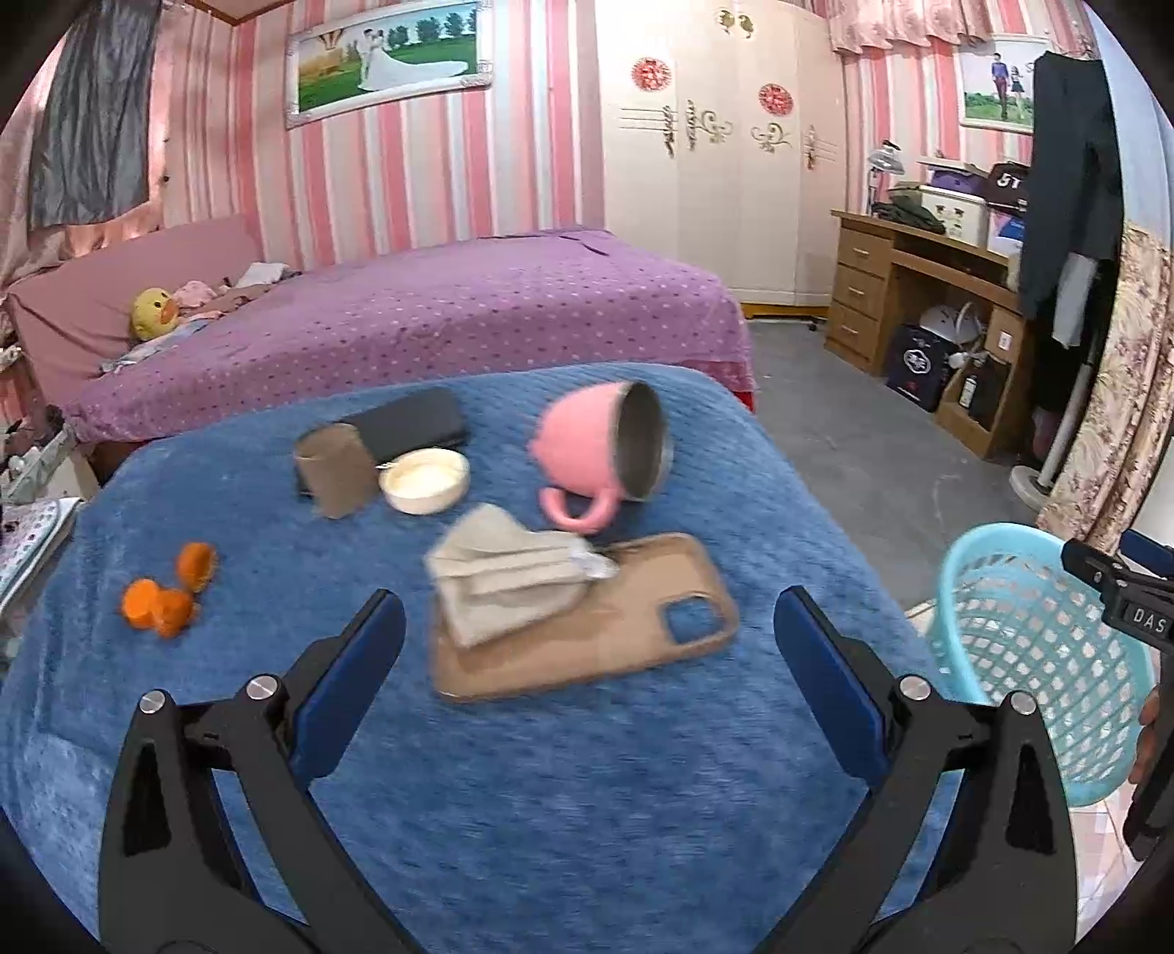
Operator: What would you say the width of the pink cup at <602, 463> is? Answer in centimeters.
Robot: 9.2 centimeters
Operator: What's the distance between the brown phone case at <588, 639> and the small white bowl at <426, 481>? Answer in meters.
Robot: 0.165 meters
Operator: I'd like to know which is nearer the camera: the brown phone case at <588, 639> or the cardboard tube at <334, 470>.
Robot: the brown phone case
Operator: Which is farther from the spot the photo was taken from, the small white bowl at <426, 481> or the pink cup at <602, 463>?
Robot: the small white bowl
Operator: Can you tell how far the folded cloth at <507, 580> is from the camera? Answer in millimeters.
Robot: 214 millimeters
